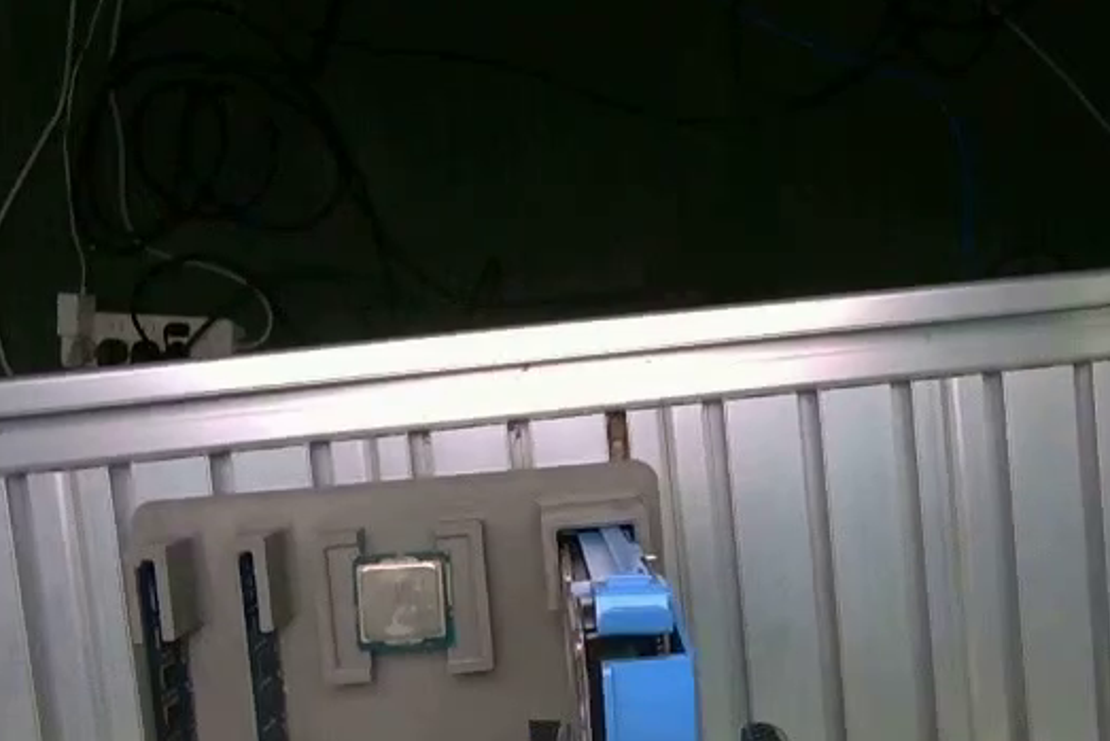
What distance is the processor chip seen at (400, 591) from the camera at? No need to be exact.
13 inches or so.
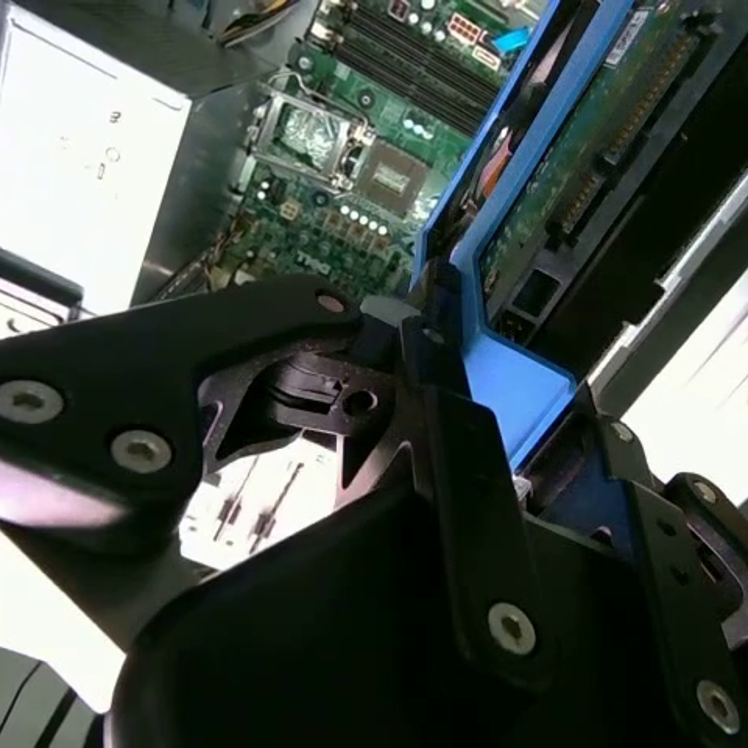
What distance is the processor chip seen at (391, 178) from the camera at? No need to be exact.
17 inches or so.
